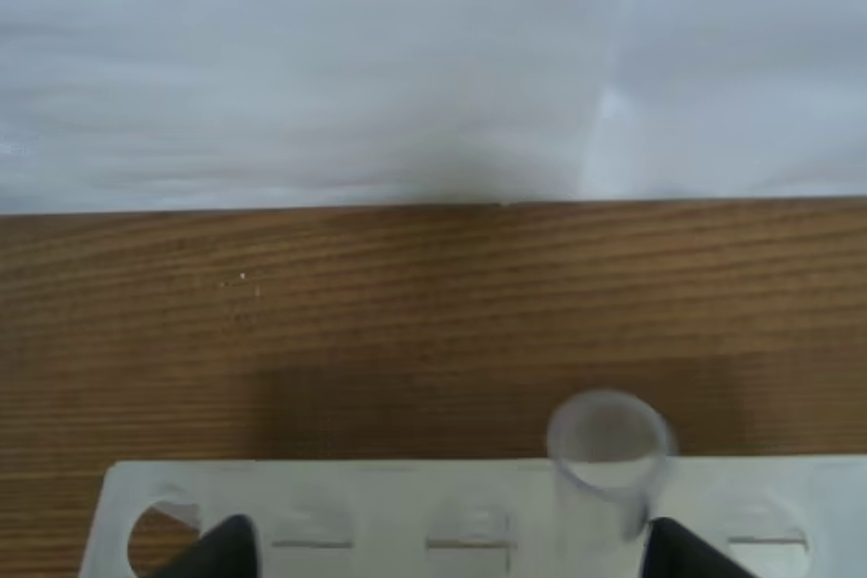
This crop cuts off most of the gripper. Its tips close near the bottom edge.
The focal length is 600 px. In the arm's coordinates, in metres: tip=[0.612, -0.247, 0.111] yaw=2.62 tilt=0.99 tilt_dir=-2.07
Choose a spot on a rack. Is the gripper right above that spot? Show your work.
Rack: pixel (350, 536)
Going straight down, the gripper lands at: (450, 570)
Gap right in the picture ≈ -0.019 m
Gap up in the picture ≈ 0.005 m
Picture right, in the arm's axes = (cos(yaw), sin(yaw)) = (cos(2.62), sin(2.62)) = (-0.867, 0.498)
Picture up, in the arm's axes = (-sin(yaw), cos(yaw)) = (-0.498, -0.867)
Move = gap right * picture right + gap up * picture up = -0.019 * (-0.867, 0.498) + 0.005 * (-0.498, -0.867) = (0.014, -0.014) m
Target = tip + move = (0.612, -0.247) + (0.014, -0.014) = (0.626, -0.261) m
Length of the move = sqrt(0.014^2 + (-0.014)^2) = 0.01980 m
Lined up (within 0.02 m)? 0.01980 < 0.02, so yes
